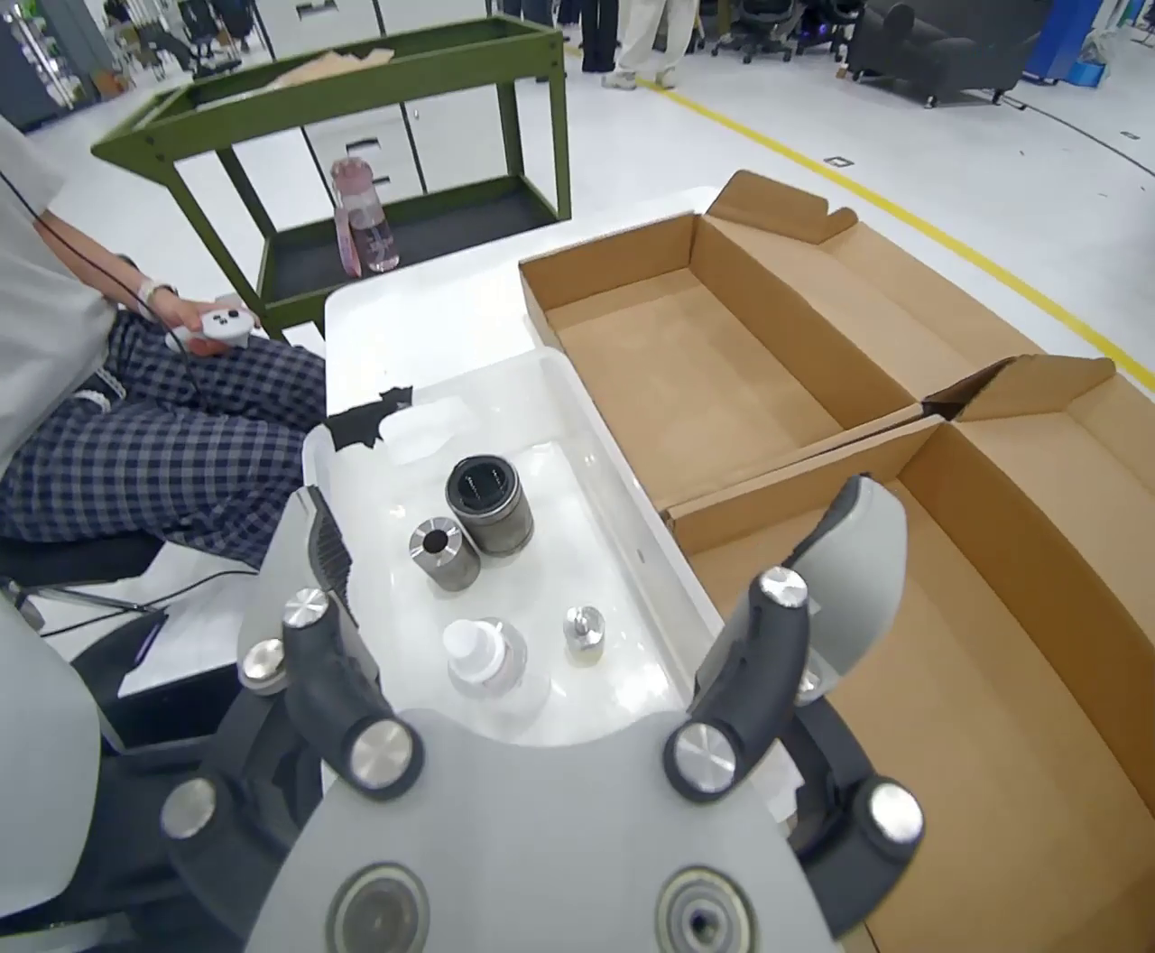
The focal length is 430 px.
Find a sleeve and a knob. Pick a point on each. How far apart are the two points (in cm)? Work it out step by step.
Sleeve: pixel (487, 504), depth ~ 29.2 cm
Knob: pixel (583, 633), depth ~ 28.4 cm
Difference across the image ~ 10.6 cm
Depth difference = 29.2 - 28.4 = 0.8 cm
Straight-line distance = sqrt(difference across the image**2 + depth difference**2) = sqrt(10.6**2 + 0.8**2) = 10.6 cm
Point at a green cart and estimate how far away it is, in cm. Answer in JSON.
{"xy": [361, 90], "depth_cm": 62.4}
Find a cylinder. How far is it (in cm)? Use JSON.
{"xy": [441, 551], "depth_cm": 29.2}
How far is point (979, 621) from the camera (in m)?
0.268
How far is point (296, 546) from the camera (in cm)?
9.7
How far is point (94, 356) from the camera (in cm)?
54.1
